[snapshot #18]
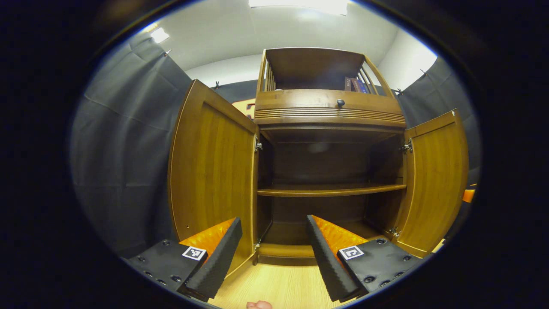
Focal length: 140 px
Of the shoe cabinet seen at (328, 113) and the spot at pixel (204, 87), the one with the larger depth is the shoe cabinet seen at (328, 113).
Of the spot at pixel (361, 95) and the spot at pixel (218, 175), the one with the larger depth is the spot at pixel (361, 95).
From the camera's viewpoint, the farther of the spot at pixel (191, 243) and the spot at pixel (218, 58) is the spot at pixel (218, 58).
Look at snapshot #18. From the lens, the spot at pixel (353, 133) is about 38.1 centimeters away.
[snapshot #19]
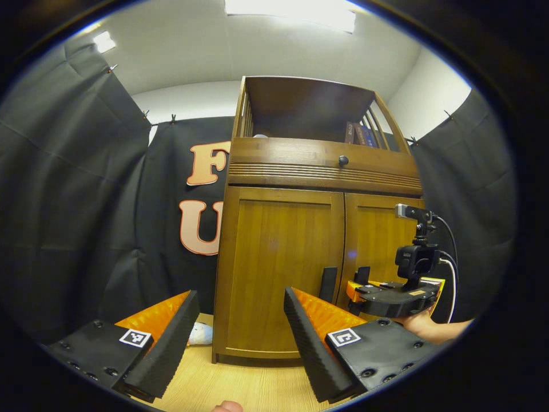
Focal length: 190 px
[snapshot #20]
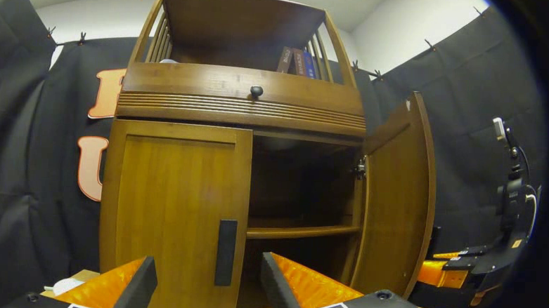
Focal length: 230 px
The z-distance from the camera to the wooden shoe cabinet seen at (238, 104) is 44.4 centimeters.
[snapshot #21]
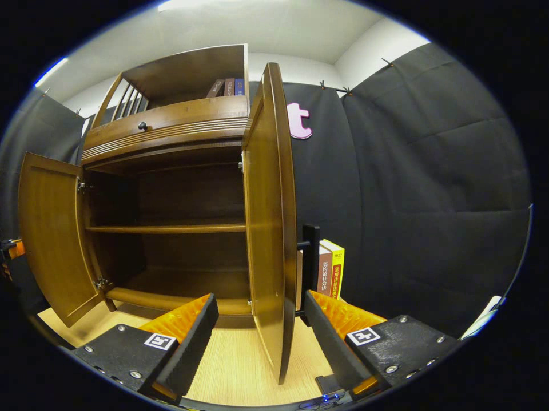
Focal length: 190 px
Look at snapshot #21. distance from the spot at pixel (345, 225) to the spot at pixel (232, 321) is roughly 81.9 centimeters
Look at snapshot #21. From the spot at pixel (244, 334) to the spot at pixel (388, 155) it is 111.4 centimeters.
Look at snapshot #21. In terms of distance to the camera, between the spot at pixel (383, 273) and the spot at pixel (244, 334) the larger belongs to the spot at pixel (383, 273).
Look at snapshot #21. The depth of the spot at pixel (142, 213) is 68.6 centimeters.
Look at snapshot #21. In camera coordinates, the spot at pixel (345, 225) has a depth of 101.0 centimeters.
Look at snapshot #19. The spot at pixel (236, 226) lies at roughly 40.1 centimeters from the camera.
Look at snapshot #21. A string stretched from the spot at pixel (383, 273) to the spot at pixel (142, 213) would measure 129.4 centimeters.
